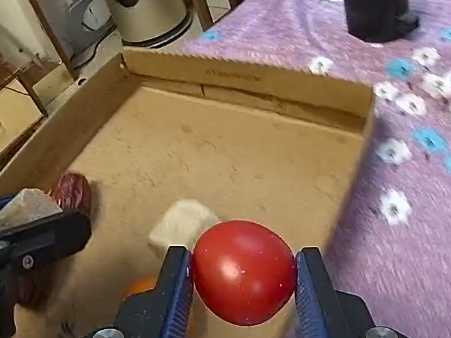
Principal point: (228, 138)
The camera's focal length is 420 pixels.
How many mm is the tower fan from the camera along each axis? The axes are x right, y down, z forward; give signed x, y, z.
(-400, -686, 1887)
